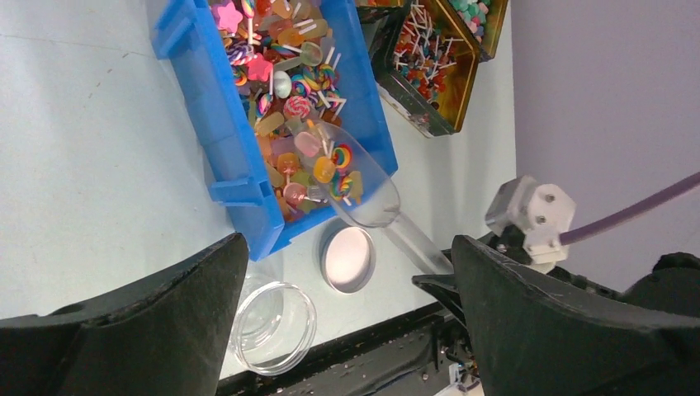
Is it pixel 219,308 or pixel 276,278 that's farther from the camera?
A) pixel 276,278 B) pixel 219,308
A

Is it pixel 47,59 or pixel 319,256 that's farther from the camera?
A) pixel 47,59 B) pixel 319,256
B

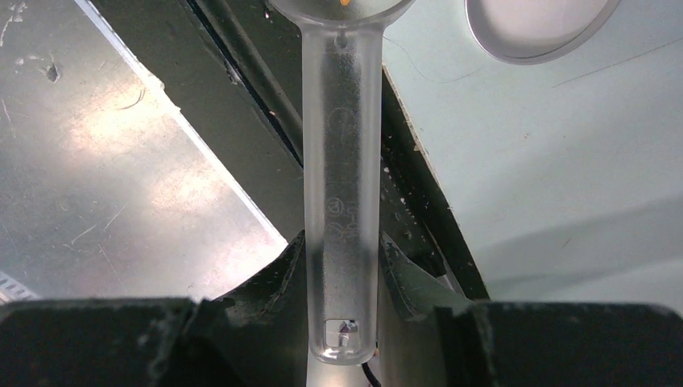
Is it pixel 585,76 or pixel 333,149 that's farther from the camera?
A) pixel 585,76 B) pixel 333,149
A

Is it pixel 658,52 or pixel 610,155 that's farther from the camera?
A) pixel 658,52 B) pixel 610,155
B

